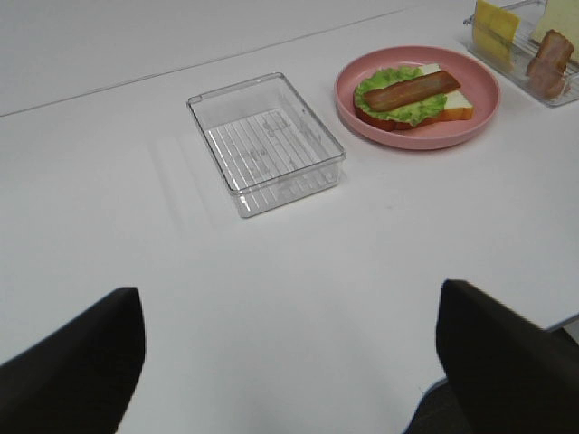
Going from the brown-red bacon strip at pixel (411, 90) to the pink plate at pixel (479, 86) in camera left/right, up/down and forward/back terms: 3.8 inches to the right, 0.4 inches up and 0.9 inches forward.
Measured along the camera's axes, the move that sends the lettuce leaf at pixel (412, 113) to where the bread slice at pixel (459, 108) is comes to 2.3 inches to the right, 0.3 inches up and 0.3 inches forward.
